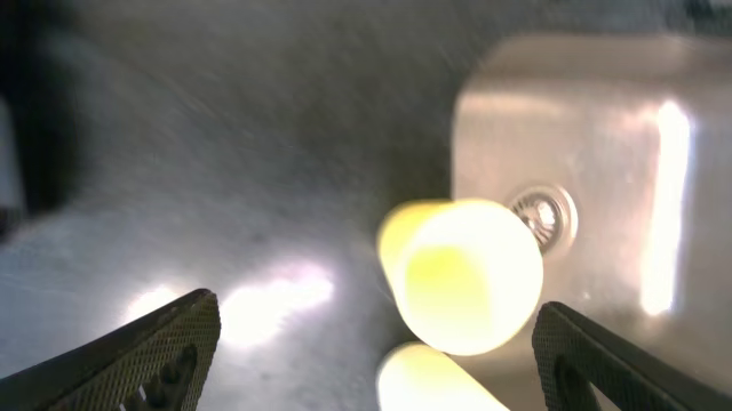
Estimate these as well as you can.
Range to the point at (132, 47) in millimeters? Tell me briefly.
Looks like 211 mm.

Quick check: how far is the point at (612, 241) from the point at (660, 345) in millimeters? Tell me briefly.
115 mm

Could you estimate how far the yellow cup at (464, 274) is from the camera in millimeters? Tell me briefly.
Somewhere near 224 mm.

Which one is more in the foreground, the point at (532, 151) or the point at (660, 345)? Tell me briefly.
That would be the point at (532, 151).

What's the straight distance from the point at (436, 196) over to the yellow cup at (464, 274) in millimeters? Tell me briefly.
About 64 mm.

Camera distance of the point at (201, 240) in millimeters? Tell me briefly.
Roughly 230 mm.

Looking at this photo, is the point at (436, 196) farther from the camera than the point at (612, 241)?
no

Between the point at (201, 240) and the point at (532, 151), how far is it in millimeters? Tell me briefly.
It's about 244 mm.

